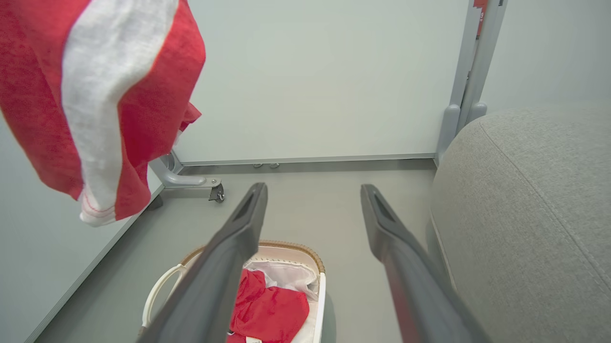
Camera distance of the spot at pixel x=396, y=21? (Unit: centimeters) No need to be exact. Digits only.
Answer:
54
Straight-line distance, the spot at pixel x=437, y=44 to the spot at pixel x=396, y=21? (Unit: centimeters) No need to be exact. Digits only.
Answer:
11
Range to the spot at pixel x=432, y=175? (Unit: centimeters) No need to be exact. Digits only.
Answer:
76
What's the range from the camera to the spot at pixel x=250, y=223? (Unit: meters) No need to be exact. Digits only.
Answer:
0.09
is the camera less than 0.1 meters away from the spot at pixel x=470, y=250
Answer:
no
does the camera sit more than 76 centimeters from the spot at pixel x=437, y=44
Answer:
no
